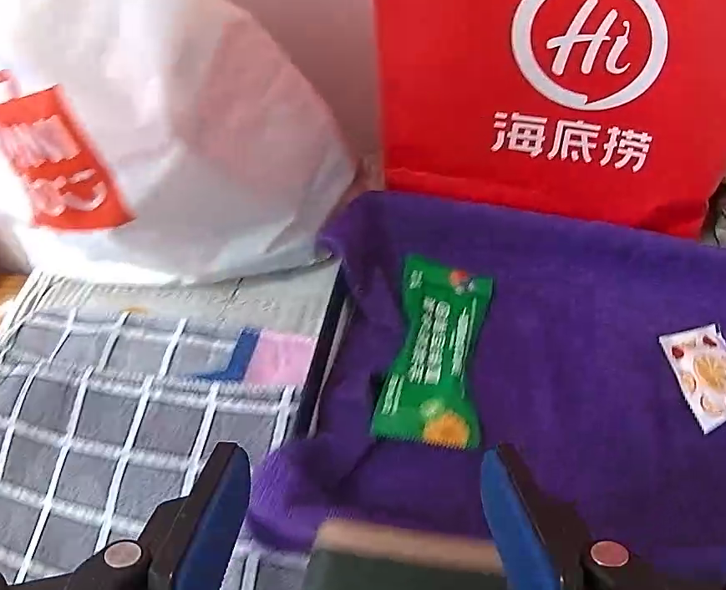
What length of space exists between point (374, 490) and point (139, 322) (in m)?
0.18

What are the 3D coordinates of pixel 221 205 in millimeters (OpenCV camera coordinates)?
(-75, -48, 264)

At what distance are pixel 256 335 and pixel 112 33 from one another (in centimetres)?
18.8

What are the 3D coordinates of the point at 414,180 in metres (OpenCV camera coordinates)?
(0.033, -0.074, 0.323)

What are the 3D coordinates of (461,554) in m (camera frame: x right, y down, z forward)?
(0.035, 0.091, 0.162)

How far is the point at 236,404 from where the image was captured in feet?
0.89

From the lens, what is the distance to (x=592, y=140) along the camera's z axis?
0.887 ft

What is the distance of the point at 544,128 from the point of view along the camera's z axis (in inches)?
10.67

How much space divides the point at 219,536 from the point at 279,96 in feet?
0.76

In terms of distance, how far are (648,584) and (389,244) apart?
0.27 m

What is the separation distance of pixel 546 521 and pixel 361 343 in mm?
202

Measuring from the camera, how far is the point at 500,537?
0.315 ft

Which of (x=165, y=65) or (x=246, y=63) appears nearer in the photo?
(x=165, y=65)

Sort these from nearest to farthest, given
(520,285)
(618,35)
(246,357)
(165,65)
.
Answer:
1. (165,65)
2. (618,35)
3. (246,357)
4. (520,285)

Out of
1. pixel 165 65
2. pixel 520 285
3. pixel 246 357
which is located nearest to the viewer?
pixel 165 65

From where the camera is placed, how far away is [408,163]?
1.037ft

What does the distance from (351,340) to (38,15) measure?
22.8cm

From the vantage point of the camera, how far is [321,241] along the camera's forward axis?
11.62 inches

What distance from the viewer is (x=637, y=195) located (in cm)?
28.9

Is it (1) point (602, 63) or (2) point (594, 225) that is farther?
(2) point (594, 225)

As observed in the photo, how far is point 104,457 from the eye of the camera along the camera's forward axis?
0.821 ft

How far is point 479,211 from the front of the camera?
31.5cm

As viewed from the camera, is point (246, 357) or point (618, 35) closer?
point (618, 35)
